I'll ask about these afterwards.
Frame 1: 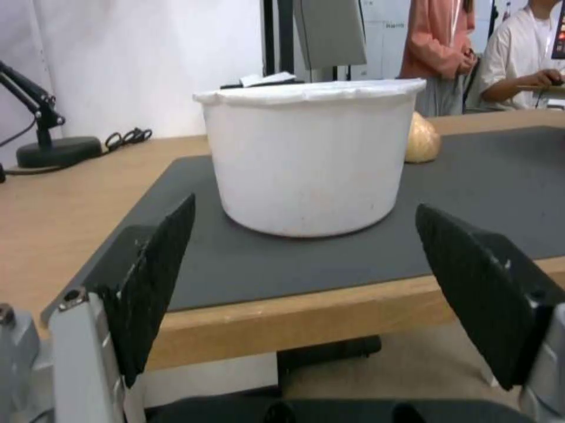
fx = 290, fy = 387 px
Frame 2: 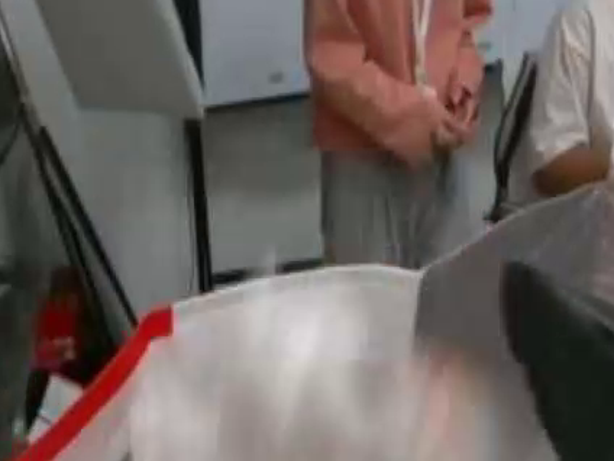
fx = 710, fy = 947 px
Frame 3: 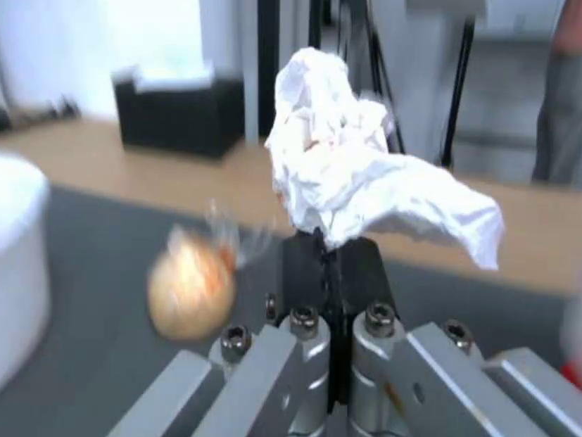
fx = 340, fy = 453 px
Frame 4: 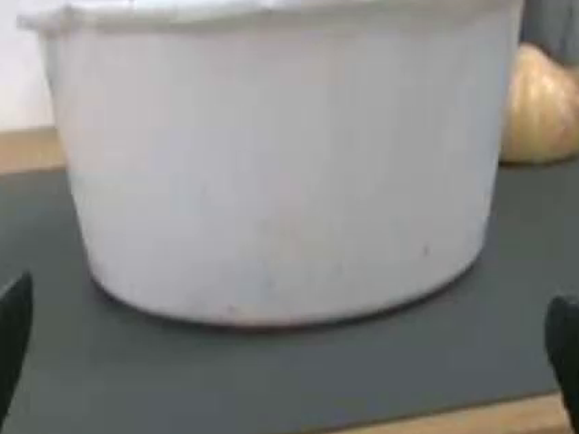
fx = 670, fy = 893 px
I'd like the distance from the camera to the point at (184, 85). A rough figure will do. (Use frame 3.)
The point at (184, 85) appears at a camera distance of 61cm.
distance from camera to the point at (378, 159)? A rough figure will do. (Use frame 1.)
The estimated depth of the point at (378, 159) from the camera is 25cm.
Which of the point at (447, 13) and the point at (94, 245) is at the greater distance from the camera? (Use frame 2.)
In terms of distance to the camera, between the point at (447, 13) and the point at (94, 245) the larger belongs to the point at (94, 245).
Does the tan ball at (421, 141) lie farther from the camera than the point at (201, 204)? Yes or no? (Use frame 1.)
yes
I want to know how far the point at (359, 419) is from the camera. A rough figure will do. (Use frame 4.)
The point at (359, 419) lies at roughly 21cm from the camera.
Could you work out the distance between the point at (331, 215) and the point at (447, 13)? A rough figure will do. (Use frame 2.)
From the point at (331, 215) to the point at (447, 13) it is 44cm.
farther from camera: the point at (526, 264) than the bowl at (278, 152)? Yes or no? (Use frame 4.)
yes
